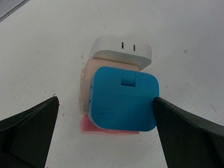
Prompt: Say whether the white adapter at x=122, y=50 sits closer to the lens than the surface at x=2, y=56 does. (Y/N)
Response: Y

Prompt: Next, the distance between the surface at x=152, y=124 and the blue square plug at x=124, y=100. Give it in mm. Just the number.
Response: 33

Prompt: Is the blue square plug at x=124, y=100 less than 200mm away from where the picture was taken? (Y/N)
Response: Y

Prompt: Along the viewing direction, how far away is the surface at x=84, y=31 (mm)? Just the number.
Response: 234

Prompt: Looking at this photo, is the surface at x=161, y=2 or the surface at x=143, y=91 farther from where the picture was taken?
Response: surface at x=161, y=2

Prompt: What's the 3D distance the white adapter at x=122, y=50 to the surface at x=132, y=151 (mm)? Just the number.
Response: 146

